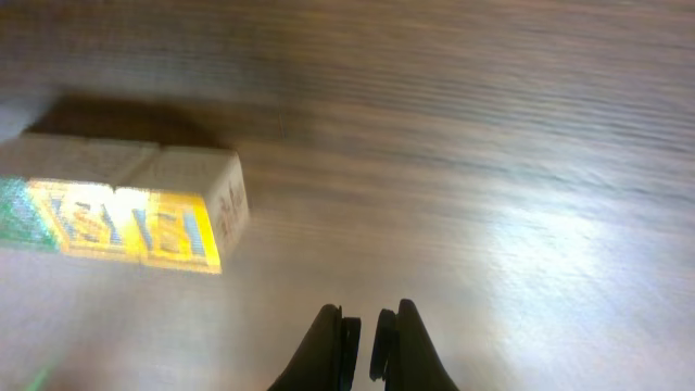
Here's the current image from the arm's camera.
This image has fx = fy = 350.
Measured from the camera, pixel (x=290, y=41) is 11 cm away.
From the viewpoint of this photo, pixel (x=175, y=58) is 11 cm away.
In the real scene, pixel (x=290, y=41) and pixel (x=651, y=240) are separated by 15 cm, point to point.
Pixel (x=261, y=162) lies at roughly 13 cm from the camera.
Pixel (x=175, y=58) and pixel (x=472, y=241) are 13 cm apart.
